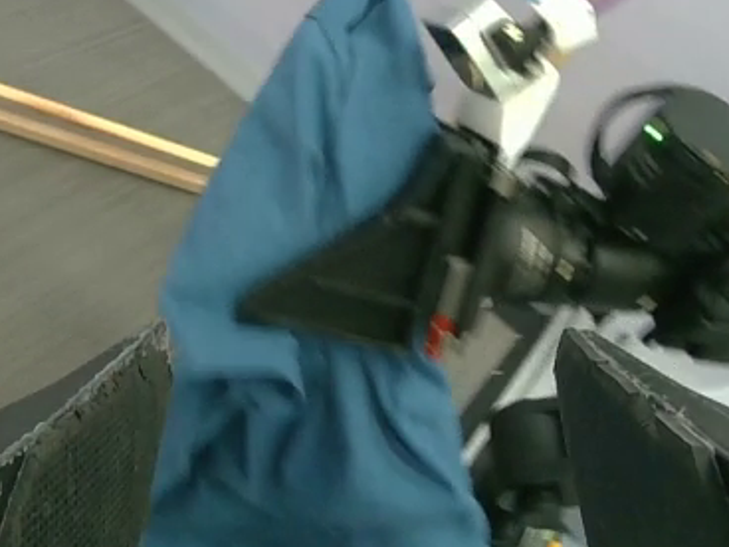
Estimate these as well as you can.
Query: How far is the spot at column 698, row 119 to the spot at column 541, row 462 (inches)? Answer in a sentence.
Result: Between the spot at column 698, row 119 and the spot at column 541, row 462, the distance is 12.3 in.
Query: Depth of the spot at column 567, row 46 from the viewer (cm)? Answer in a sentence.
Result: Measured from the camera, the spot at column 567, row 46 is 31.3 cm away.
